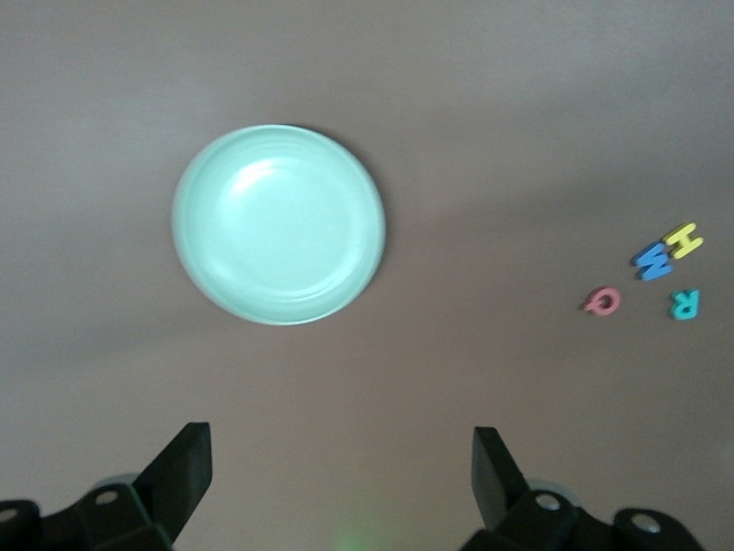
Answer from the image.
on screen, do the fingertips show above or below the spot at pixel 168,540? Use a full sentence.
The fingertips appear above the spot at pixel 168,540 in the photo.
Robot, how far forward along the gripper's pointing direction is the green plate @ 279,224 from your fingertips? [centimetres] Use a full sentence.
Only counting the approach direction, the green plate @ 279,224 is forward of the fingertip plane by 29.9 cm.
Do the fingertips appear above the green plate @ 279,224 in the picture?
No.
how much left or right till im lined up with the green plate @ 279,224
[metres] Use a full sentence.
The left/right gap between the gripper fingers and the green plate @ 279,224 measures 0.083 m left.
